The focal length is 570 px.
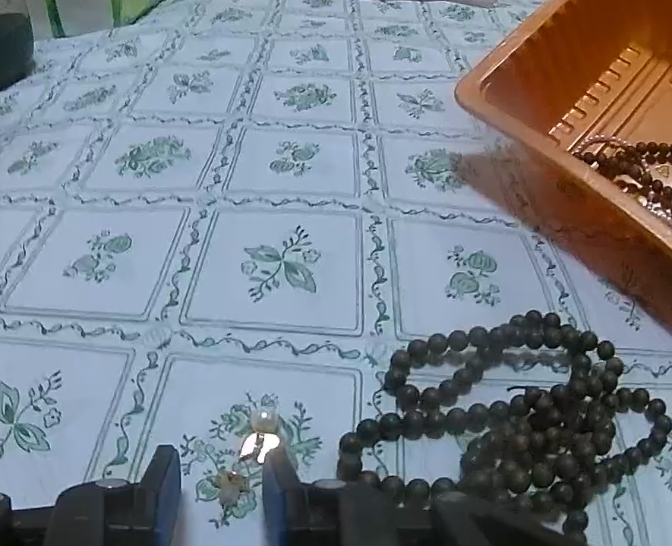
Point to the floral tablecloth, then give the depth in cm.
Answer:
[88,266], 24.0 cm

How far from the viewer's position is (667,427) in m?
0.181

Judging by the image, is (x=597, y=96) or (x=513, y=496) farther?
(x=597, y=96)

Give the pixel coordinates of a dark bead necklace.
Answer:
[521, 402]

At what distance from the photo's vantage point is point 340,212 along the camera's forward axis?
27.8cm

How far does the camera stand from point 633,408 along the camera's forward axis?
193 millimetres

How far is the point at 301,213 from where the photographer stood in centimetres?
27.6

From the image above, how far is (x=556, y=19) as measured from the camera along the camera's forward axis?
0.304 metres

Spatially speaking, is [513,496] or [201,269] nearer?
[513,496]

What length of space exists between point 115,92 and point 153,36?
13.3 centimetres

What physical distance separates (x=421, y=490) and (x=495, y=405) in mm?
43

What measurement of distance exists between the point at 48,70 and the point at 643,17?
49.7cm

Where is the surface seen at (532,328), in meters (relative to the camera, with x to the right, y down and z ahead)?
(0.079, 0.020, 0.217)

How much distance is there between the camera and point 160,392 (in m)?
0.188

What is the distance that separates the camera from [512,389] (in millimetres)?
199

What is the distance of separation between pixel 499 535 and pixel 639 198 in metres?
0.269

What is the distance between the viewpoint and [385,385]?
197 mm

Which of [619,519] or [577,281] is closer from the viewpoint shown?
[619,519]

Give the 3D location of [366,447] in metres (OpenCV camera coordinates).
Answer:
(0.011, 0.056, 0.178)
